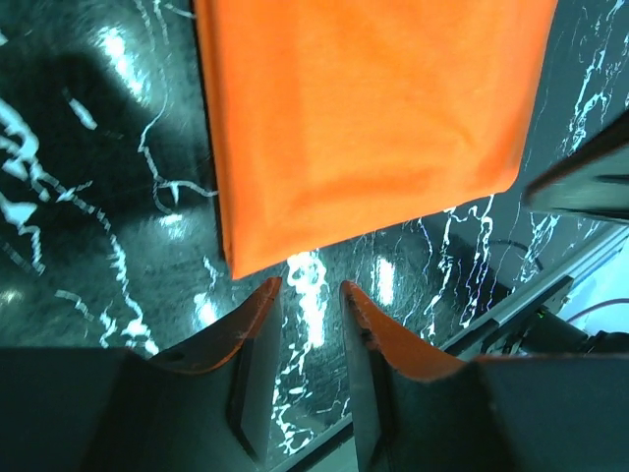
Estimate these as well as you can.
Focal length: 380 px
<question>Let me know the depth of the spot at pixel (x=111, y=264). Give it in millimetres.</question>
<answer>154 millimetres</answer>
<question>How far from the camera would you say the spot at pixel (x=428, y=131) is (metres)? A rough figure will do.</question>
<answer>0.21 metres</answer>
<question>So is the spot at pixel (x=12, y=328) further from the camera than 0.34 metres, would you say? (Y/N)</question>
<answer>N</answer>
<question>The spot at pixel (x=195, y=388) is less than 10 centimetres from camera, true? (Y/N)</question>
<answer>Y</answer>
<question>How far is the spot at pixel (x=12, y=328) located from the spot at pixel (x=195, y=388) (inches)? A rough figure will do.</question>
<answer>6 inches</answer>
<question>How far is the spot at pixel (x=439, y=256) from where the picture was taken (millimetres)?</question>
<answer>306 millimetres</answer>
